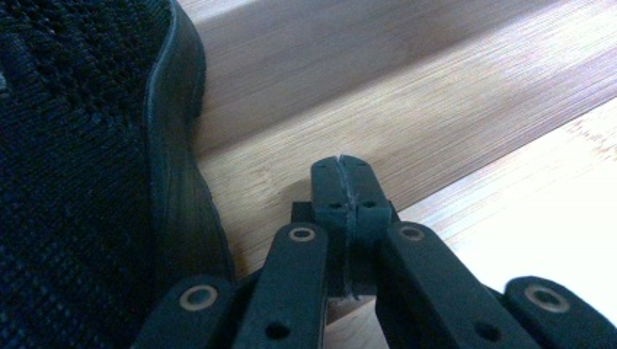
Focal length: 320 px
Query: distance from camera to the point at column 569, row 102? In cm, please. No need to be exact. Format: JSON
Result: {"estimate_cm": 13}
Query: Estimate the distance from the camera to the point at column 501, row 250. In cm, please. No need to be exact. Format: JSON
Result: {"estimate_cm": 10}
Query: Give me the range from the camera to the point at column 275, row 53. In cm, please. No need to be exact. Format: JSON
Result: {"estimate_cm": 16}
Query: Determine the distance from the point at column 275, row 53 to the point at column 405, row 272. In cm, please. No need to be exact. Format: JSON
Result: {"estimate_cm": 14}
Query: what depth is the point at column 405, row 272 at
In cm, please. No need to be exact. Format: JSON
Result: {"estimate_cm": 6}
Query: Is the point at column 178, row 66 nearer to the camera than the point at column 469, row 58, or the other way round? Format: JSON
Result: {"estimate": "point at column 178, row 66"}
